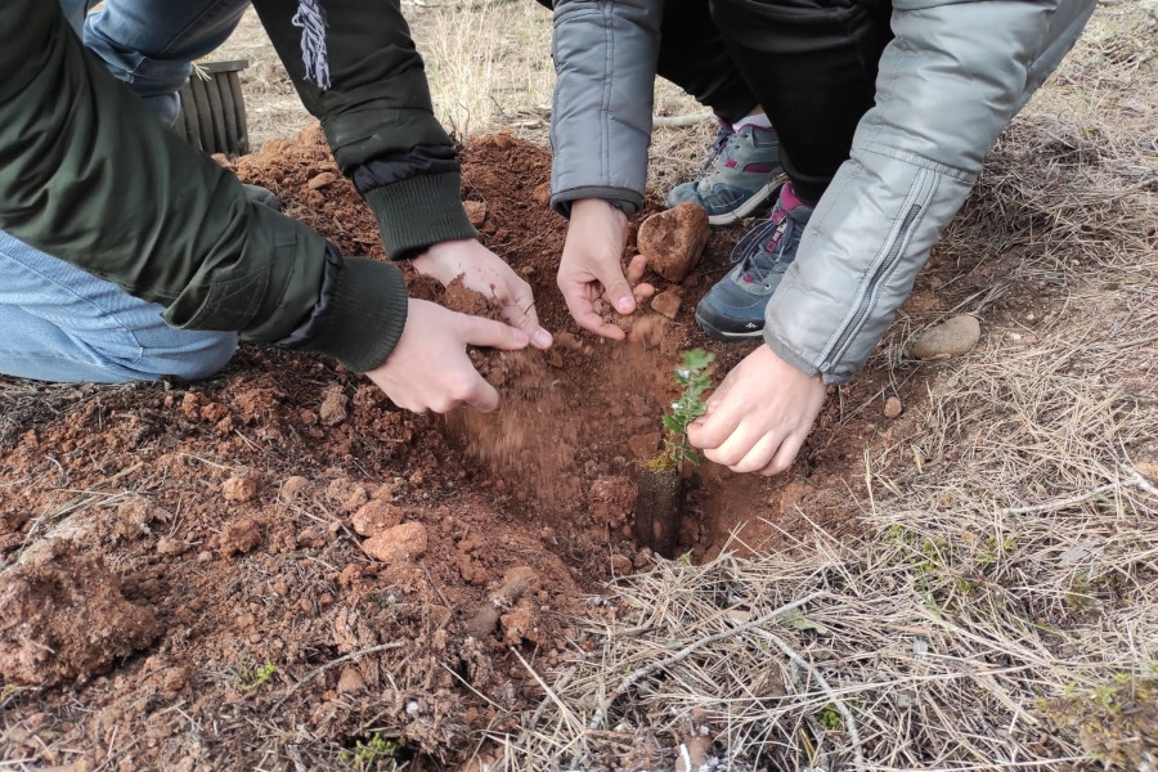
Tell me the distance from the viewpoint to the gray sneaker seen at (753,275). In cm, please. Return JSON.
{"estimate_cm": 98.6}

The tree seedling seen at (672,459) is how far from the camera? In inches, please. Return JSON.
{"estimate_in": 35.5}

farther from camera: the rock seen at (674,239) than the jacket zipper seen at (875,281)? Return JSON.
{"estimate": true}

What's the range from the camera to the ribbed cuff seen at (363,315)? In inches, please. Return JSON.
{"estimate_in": 28.1}

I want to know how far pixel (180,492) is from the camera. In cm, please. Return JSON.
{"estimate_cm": 75.6}

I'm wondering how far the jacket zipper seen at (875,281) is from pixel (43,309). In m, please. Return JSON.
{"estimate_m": 0.739}

